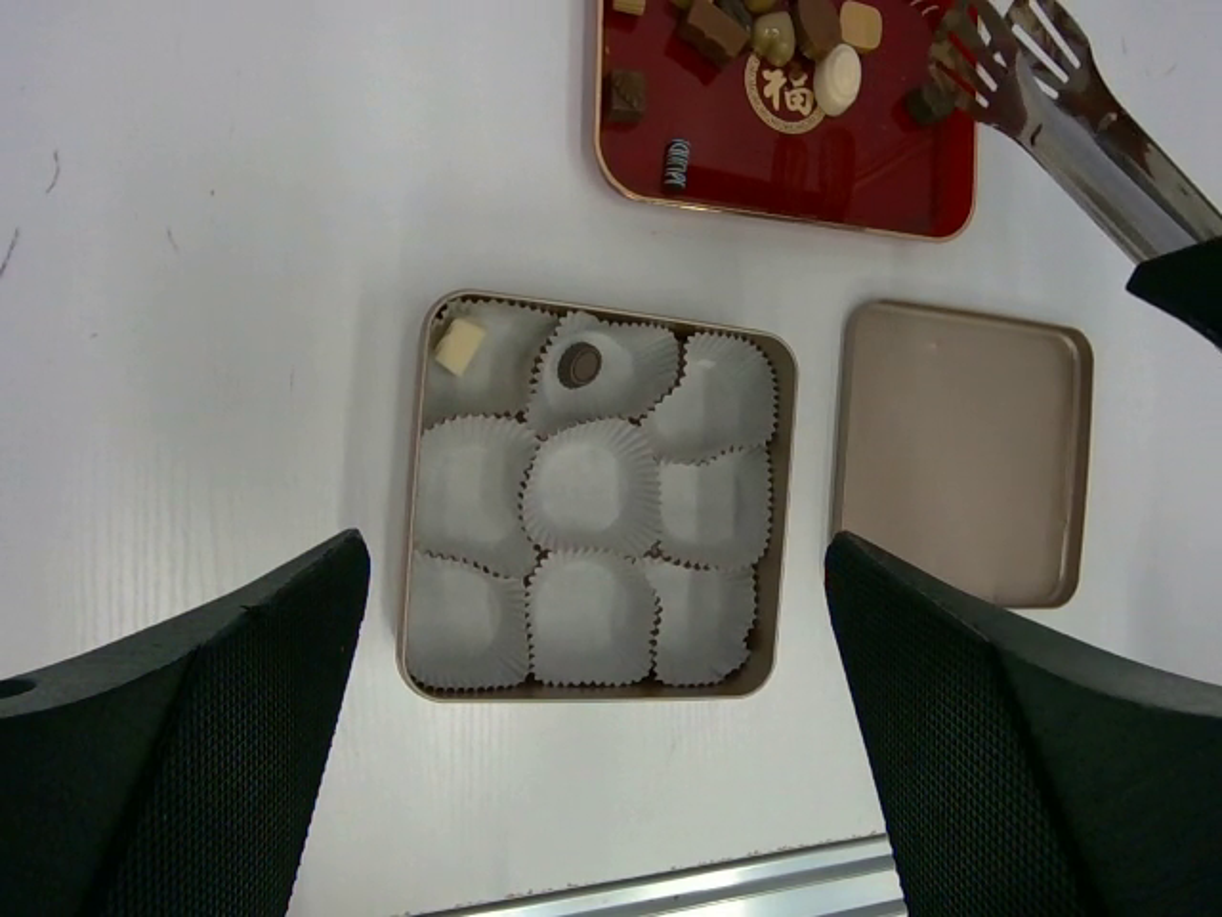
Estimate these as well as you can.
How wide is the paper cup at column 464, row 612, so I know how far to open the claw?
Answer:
Around 5.8 cm
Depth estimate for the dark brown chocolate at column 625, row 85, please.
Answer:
Around 39.1 cm
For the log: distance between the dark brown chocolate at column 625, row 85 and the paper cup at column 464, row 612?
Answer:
Around 28.3 cm
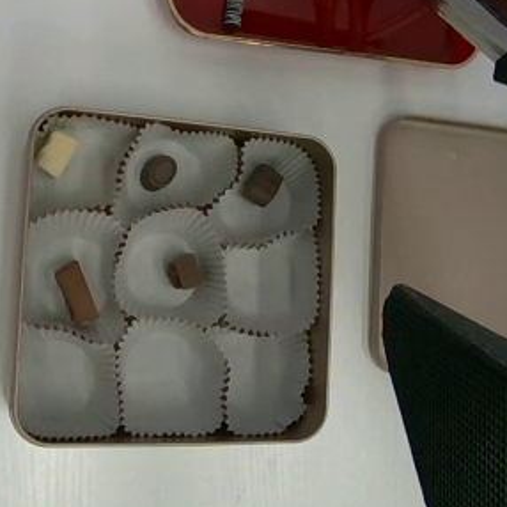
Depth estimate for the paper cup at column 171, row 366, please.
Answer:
Around 41.4 cm
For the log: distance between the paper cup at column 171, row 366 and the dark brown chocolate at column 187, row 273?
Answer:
Around 5.6 cm
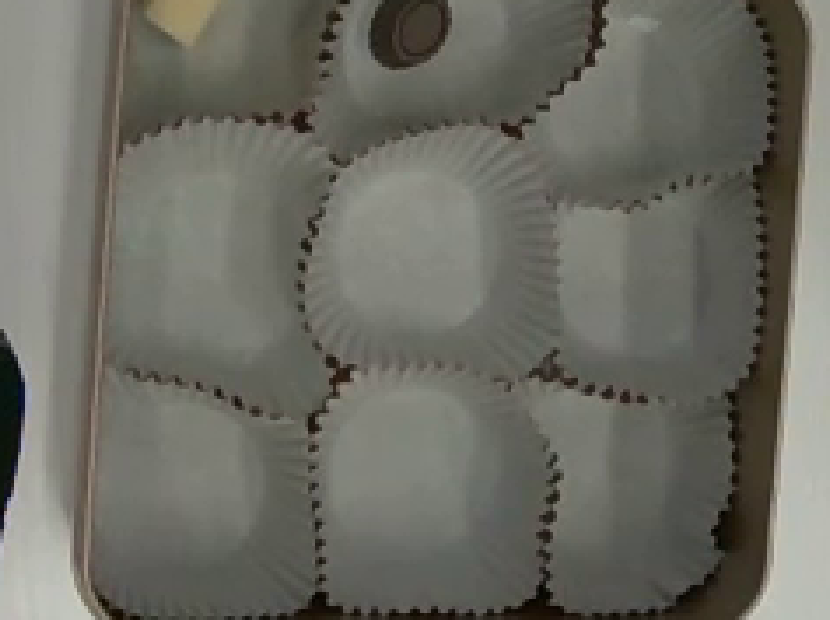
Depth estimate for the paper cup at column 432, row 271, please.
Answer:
Around 38.5 cm
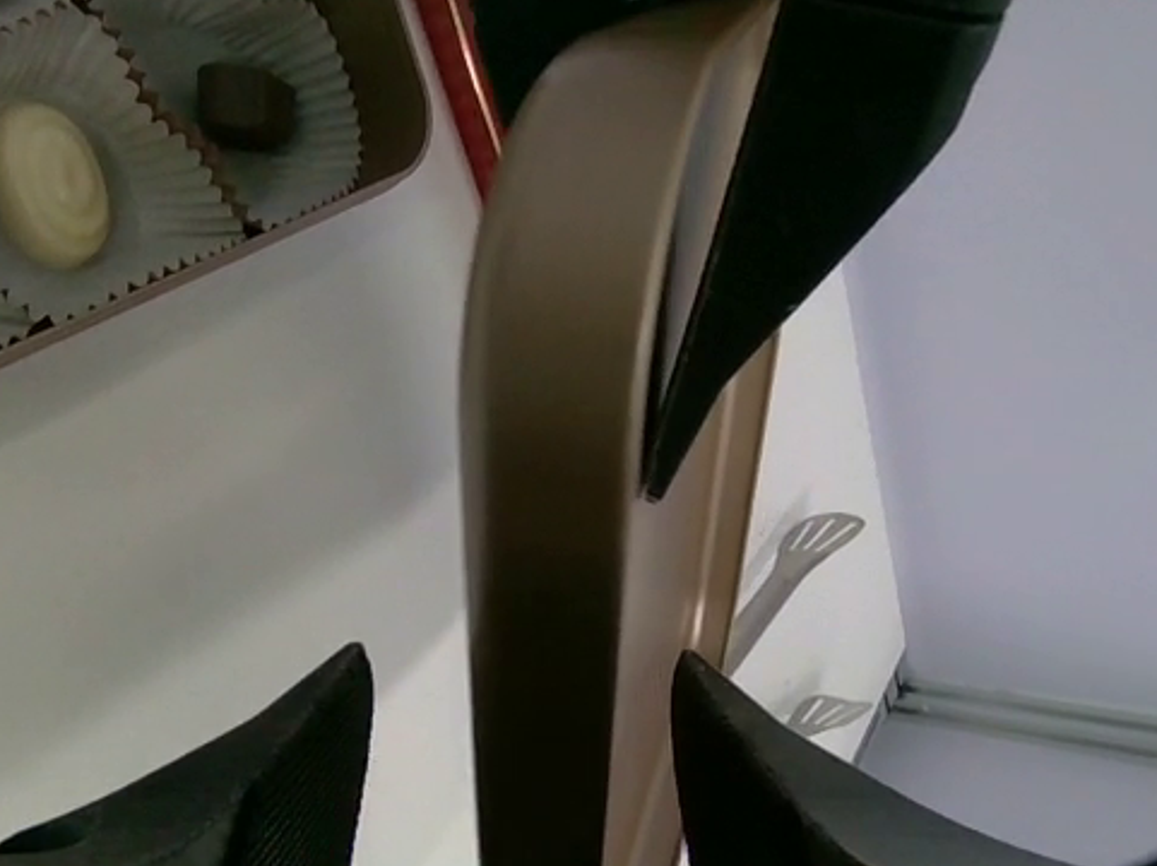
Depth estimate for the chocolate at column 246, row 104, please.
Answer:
Around 25.4 cm
